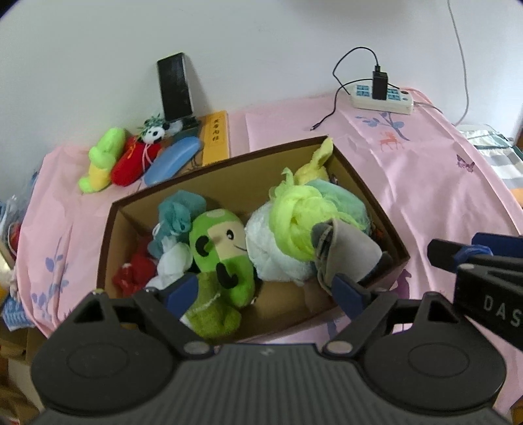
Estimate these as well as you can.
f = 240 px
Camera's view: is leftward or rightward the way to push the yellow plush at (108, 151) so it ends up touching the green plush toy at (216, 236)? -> rightward
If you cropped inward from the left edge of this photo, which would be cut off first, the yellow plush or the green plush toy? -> the yellow plush
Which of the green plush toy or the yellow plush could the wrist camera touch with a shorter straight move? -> the green plush toy
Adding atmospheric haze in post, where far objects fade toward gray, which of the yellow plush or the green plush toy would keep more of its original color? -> the green plush toy
